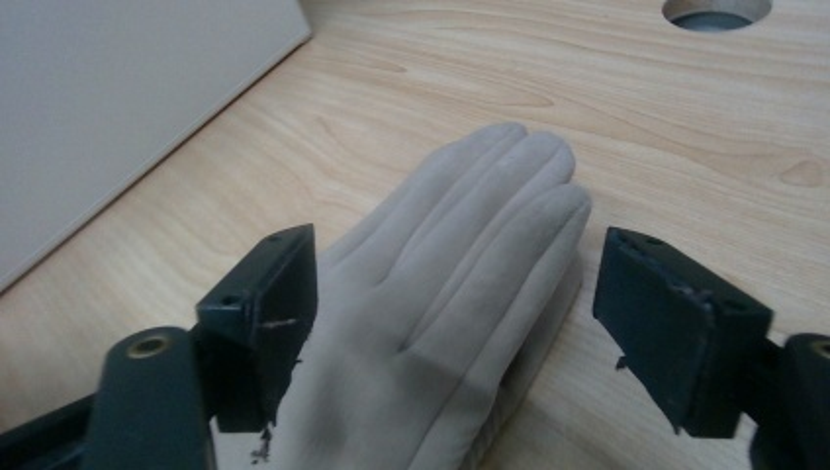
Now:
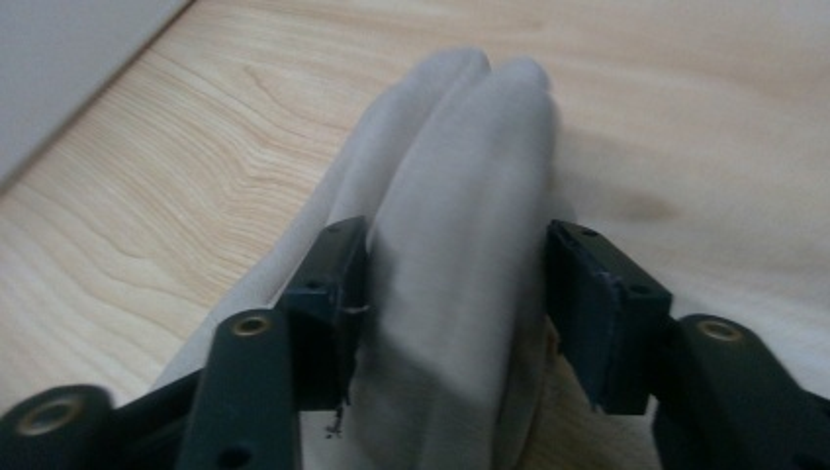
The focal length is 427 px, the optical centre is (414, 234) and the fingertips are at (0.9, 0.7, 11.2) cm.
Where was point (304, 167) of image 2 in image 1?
[360, 196]
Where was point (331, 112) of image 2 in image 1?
[384, 156]
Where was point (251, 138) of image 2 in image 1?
[319, 171]
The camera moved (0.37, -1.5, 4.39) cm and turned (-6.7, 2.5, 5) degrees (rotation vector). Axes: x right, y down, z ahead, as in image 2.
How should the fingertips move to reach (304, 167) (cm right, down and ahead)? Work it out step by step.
In image 1: (360, 196)
Lens distortion: small
With the camera's turn undone = (360, 196) rotated by (6.7, -2.5, -5) degrees = (334, 150)
Disparity in x = 334 - 304 = 30 px
Pixels from centre = 334 - 414 = -80 px
Depth = (focal length * move right - pixels from centre * move ahead) / disparity = (427 * 0.37 - (-80) * 4.39) / 30 = (157.99 - (-351.2)) / 30 = 509.19 / 30 = 17.0 cm
Right of the camera = (x - centre x) * depth / focal length = (304 - 414) * 17.0 / 427 = -4.4 cm
Down from the camera = (y - centre y) * depth / focal length = (167 - 234) * 17.0 / 427 = -2.7 cm
From the fingertips = (right, down, depth) - fingertips = (-4.4, -2.7, 17.0) - (0.9, 0.7, 11.2) = (-5.3, -3.4, 5.8) cm
Would closing now pinch that exact spot? no
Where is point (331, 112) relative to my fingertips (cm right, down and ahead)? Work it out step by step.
In image 1: (384, 156)
Lens distortion: small
With the camera's turn undone = (384, 156) rotated by (6.7, -2.5, -5) degrees = (355, 106)
Disparity in x = 355 - 331 = 24 px
Pixels from centre = 355 - 414 = -59 px
Depth = (focal length * move right - pixels from centre * move ahead) / disparity = (427 * 0.37 - (-59) * 4.39) / 24 = (157.99 - (-259.01)) / 24 = 417 / 24 = 17.4 cm
Right of the camera = (x - centre x) * depth / focal length = (331 - 414) * 17.4 / 427 = -3.4 cm
Down from the camera = (y - centre y) * depth / focal length = (112 - 234) * 17.4 / 427 = -5.0 cm
From the fingertips = (right, down, depth) - fingertips = (-3.4, -5.0, 17.4) - (0.9, 0.7, 11.2) = (-4.3, -5.7, 6.2) cm
Would closing now pinch that exact spot? no
